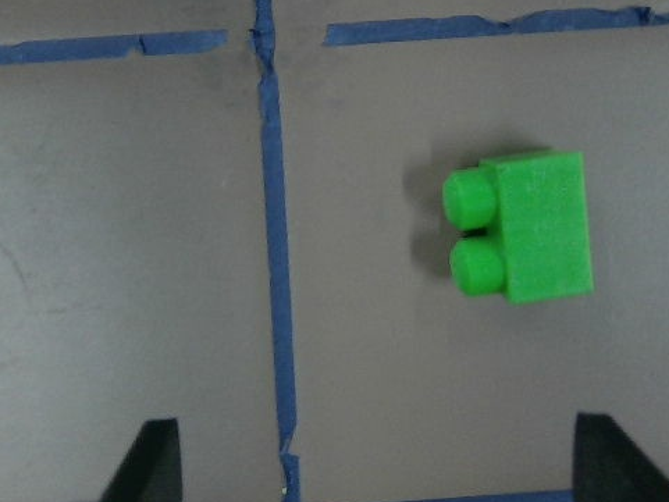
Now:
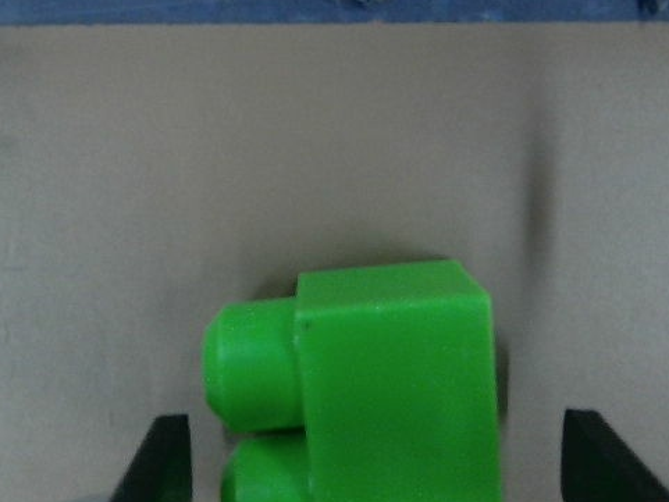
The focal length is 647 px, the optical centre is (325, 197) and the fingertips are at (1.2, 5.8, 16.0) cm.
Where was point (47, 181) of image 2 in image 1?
[358, 118]
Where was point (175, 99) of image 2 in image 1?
[419, 76]
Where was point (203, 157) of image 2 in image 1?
[432, 103]
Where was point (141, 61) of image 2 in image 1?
[402, 59]
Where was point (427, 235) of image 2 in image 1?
[540, 134]
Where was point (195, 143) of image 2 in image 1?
[428, 96]
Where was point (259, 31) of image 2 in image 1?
[459, 41]
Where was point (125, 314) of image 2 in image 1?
[393, 181]
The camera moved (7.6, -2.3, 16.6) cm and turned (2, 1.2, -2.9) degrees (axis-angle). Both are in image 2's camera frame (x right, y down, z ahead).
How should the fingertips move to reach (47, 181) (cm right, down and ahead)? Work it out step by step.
Match in image 1: (358, 118)
Lens distortion: small
Without the rotation = (358, 118) rotated by (-2, -1.2, 2.9) degrees = (348, 142)
Parallax in x = 348 - 47 = 301 px
Pixels from centre = 348 - 325 = 23 px
Depth = (focal length * move right - pixels from centre * move ahead) / parallax = (647 * 7.6 - 23 * 16.6) / 301 = (4917.2 - 381.8) / 301 = 4535.4 / 301 = 15.1 cm
Right of the camera = (x - centre x) * depth / focal length = (47 - 325) * 15.1 / 647 = -6.5 cm
Down from the camera = (y - centre y) * depth / focal length = (181 - 197) * 15.1 / 647 = -0.4 cm
From the fingertips = (right, down, depth) - fingertips = (-6.5, -0.4, 15.1) - (1.2, 5.8, 16.0) = (-7.7, -6.2, -0.9) cm
Between the fingers? no
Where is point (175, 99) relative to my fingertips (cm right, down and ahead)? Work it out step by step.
Match in image 1: (419, 76)
Lens distortion: small
Without the rotation = (419, 76) rotated by (-2, -1.2, 2.9) degrees = (410, 104)
Parallax in x = 410 - 175 = 235 px
Pixels from centre = 410 - 325 = 85 px
Depth = (focal length * move right - pixels from centre * move ahead) / parallax = (647 * 7.6 - 85 * 16.6) / 235 = (4917.2 - 1411) / 235 = 3506.2 / 235 = 14.9 cm
Right of the camera = (x - centre x) * depth / focal length = (175 - 325) * 14.9 / 647 = -3.5 cm
Down from the camera = (y - centre y) * depth / focal length = (99 - 197) * 14.9 / 647 = -2.3 cm
From the fingertips = (right, down, depth) - fingertips = (-3.5, -2.3, 14.9) - (1.2, 5.8, 16.0) = (-4.7, -8.1, -1.1) cm
Between the fingers? no
